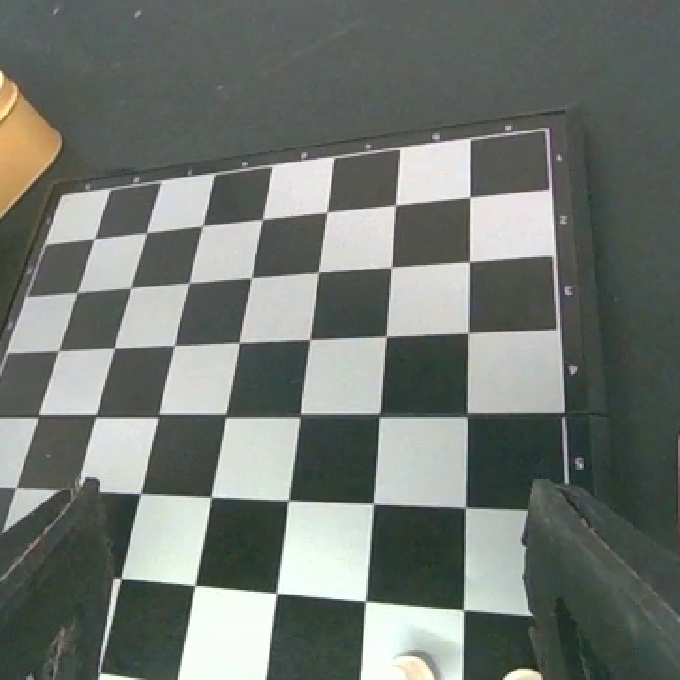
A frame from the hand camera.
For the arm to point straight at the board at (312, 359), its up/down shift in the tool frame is 9 centimetres down.
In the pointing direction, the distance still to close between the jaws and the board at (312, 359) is 18 centimetres.
